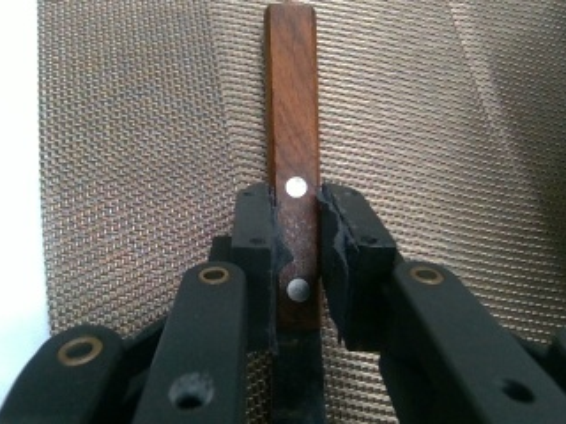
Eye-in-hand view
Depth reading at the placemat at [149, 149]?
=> Roughly 11.6 centimetres from the viewpoint.
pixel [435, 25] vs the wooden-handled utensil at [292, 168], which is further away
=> The more distant is pixel [435, 25].
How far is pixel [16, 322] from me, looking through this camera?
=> It's about 10.0 centimetres away.
